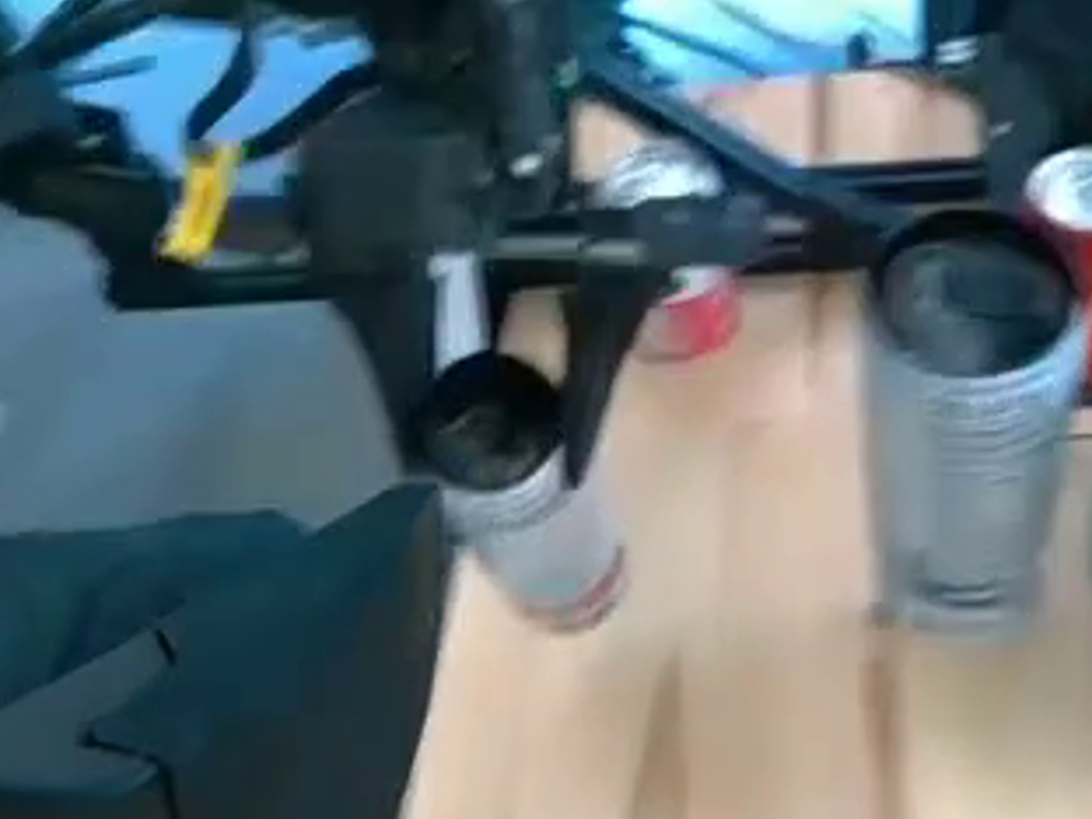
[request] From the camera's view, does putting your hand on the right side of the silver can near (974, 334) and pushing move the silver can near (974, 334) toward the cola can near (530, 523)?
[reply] yes
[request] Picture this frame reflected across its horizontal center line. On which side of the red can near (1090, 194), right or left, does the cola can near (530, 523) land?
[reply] left
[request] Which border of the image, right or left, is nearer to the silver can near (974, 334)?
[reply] right
